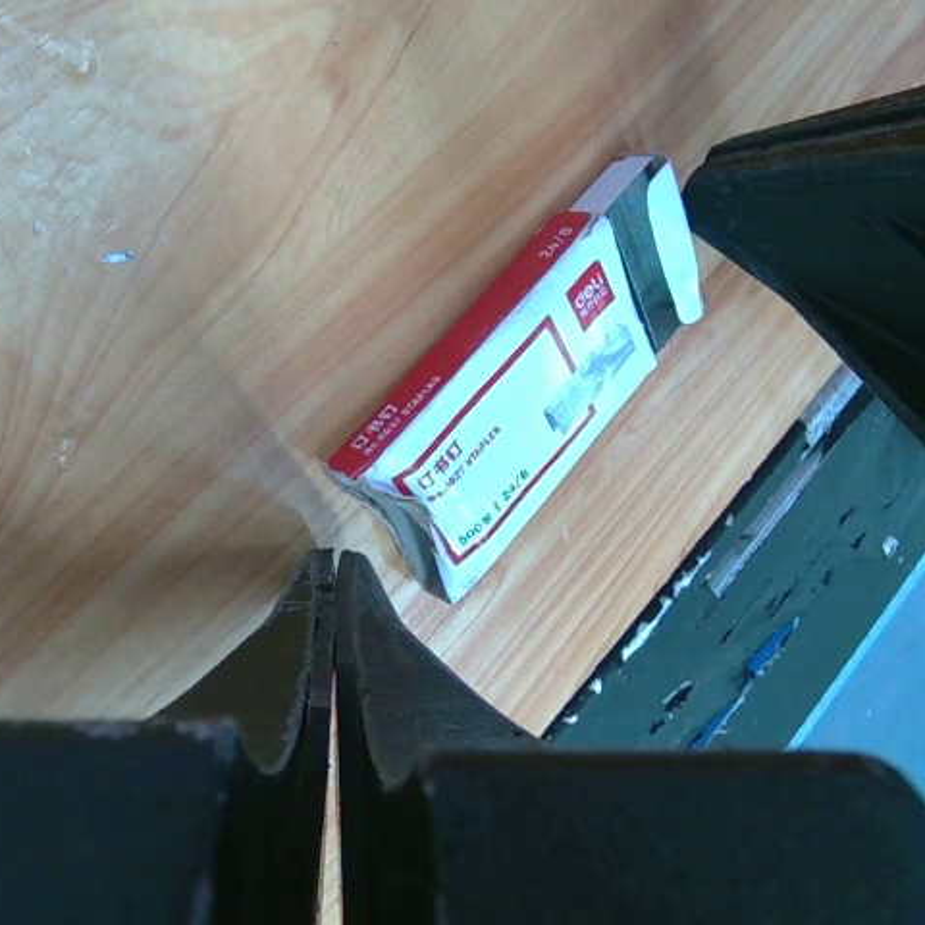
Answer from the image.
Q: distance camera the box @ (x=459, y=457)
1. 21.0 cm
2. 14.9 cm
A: 2
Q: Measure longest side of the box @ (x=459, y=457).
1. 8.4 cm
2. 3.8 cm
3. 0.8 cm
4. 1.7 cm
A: 1
